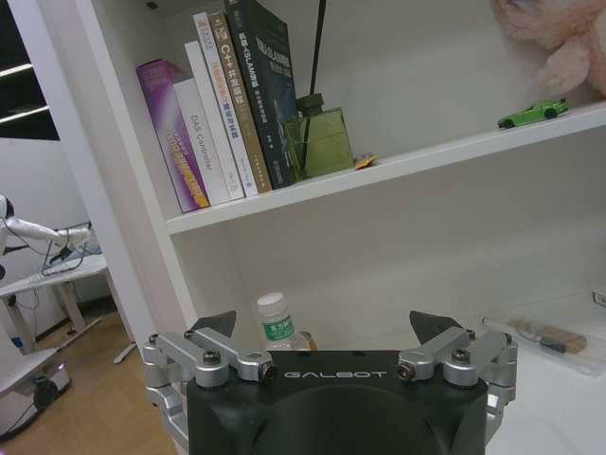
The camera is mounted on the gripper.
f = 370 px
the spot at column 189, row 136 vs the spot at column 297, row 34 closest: The spot at column 189, row 136.
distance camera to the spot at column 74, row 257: 3050 mm.
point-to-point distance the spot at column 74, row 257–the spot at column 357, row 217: 3095 mm.
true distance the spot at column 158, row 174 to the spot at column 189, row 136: 69 mm.
